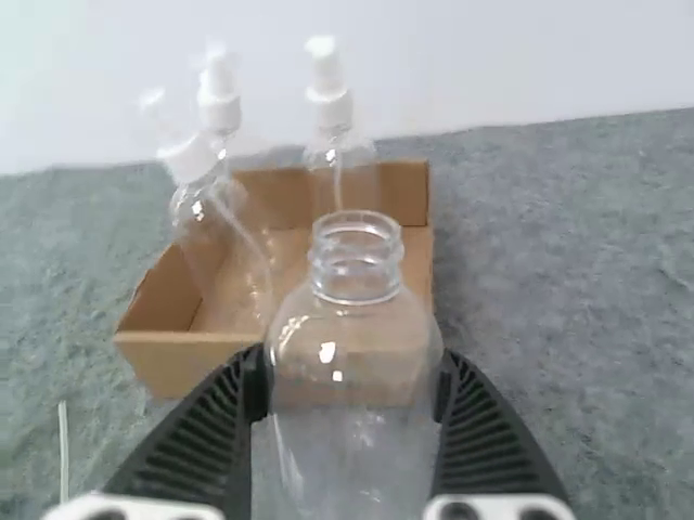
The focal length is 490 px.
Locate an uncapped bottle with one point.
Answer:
(349, 294)

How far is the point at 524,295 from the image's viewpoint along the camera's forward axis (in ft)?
0.987

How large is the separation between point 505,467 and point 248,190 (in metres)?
0.300

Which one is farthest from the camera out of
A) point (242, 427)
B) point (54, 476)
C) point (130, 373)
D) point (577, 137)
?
point (577, 137)

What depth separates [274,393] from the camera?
121mm

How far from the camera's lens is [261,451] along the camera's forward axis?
0.737 ft

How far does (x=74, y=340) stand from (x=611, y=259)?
350mm

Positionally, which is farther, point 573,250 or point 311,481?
point 573,250

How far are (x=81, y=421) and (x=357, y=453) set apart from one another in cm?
21.4

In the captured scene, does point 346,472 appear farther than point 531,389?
No

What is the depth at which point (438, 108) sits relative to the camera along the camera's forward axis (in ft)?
1.498

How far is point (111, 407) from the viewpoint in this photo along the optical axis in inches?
10.81

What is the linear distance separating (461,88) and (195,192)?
0.968 feet

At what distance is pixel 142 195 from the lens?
44.7cm

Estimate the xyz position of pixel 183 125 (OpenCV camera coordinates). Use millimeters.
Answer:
(-78, -61, 222)

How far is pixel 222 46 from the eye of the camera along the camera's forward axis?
16.67 inches

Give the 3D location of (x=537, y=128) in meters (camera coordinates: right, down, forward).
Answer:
(0.168, -0.123, 0.456)

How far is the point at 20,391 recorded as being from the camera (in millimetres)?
291
